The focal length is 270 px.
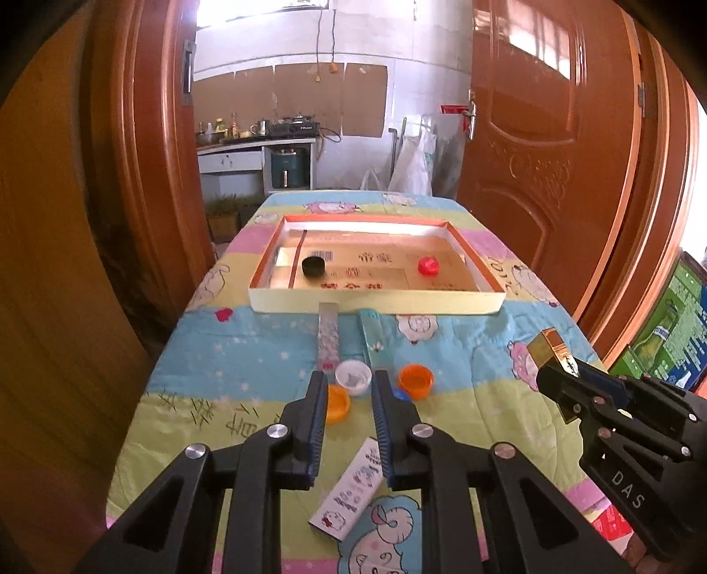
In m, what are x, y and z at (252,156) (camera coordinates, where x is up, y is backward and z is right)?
(0.983, -1.477, -0.634)

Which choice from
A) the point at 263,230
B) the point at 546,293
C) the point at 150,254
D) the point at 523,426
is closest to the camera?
the point at 523,426

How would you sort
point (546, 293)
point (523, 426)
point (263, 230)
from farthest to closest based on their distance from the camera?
point (263, 230), point (546, 293), point (523, 426)

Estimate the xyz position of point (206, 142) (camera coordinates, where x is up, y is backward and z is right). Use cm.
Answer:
(114.8, -142.1, -99.8)

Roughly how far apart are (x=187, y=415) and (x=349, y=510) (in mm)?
148

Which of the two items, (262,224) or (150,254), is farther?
(262,224)

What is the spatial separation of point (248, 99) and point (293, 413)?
2402mm

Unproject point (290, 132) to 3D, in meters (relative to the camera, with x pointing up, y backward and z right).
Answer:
(1.098, -1.399, -0.373)

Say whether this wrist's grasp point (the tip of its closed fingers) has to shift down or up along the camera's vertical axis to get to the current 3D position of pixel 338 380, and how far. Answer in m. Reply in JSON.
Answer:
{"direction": "down", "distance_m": 0.024}

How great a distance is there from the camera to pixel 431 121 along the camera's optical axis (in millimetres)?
1779

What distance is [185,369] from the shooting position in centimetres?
21.9

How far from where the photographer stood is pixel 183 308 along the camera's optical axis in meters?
0.30

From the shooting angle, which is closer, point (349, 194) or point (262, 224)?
point (262, 224)

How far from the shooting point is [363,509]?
13.6 cm

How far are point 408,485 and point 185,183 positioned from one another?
36.7cm

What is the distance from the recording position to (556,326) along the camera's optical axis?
0.964 ft

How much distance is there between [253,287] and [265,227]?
241 mm

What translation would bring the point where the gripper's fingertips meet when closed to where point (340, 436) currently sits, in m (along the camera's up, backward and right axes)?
(-0.061, -0.057, -0.007)

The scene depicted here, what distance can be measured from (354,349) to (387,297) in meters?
0.07

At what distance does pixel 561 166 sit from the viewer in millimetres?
489

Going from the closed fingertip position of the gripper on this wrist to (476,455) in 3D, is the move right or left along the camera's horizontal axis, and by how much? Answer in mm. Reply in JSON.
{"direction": "right", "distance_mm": 36}

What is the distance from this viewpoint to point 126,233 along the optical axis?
207 mm

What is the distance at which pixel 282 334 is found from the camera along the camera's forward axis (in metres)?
0.27

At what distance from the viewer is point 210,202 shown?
69.02 inches

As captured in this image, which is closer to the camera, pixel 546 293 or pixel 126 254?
pixel 126 254

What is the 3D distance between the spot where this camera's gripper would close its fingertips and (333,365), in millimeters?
100

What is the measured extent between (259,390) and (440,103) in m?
2.44
